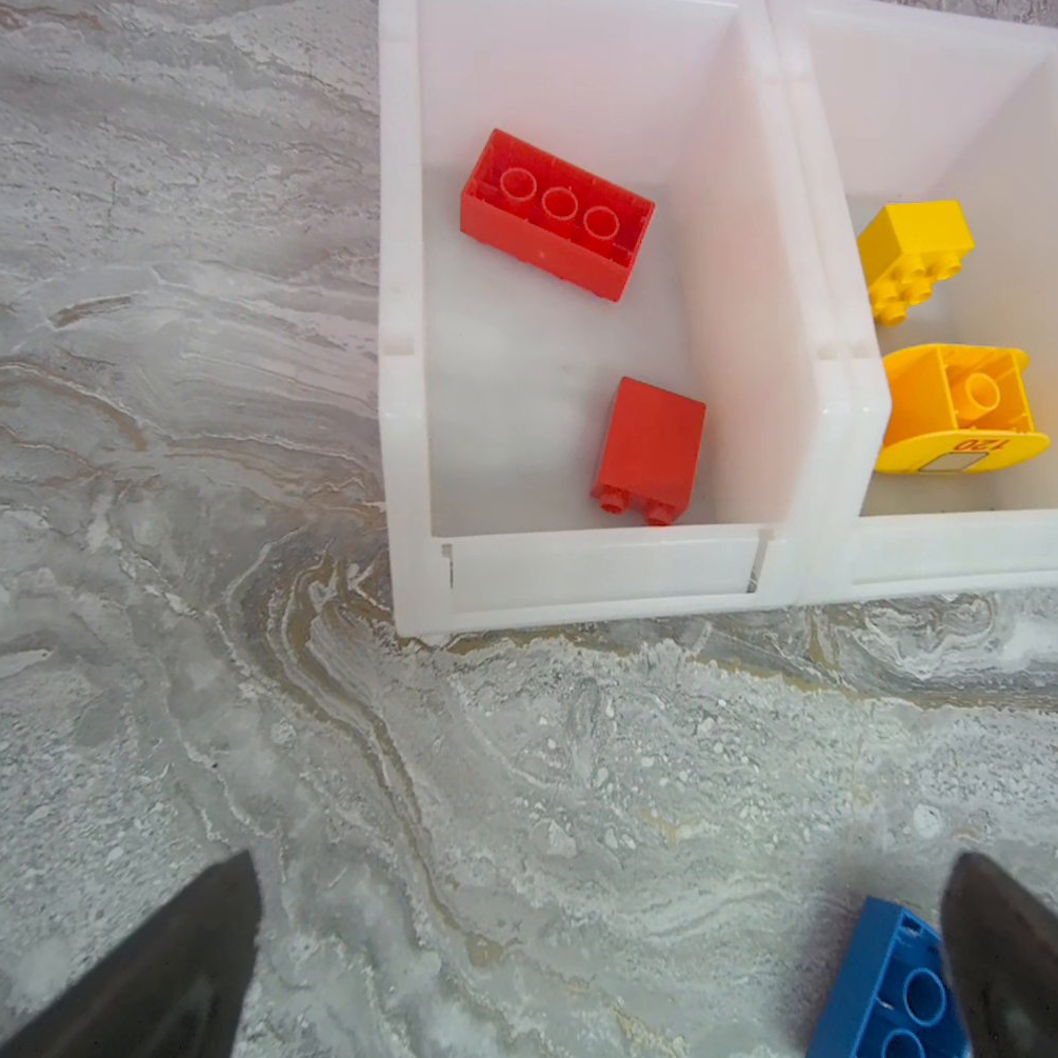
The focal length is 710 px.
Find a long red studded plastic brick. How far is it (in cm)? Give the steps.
Pixel: (541, 208)
Endpoints: (471, 176), (637, 255)
Size in the image = √((637 − 471)² + (255 − 176)²) = 184 px
Real size ≈ 6.5 cm
Distance from the camera = focal length × real size ÷ size in the image = 710 × 6.5 ÷ 184 = 25.1 cm
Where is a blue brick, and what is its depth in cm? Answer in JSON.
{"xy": [885, 1051], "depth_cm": 19.9}
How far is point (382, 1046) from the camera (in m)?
0.190
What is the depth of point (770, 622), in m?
0.249
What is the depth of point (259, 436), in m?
0.232
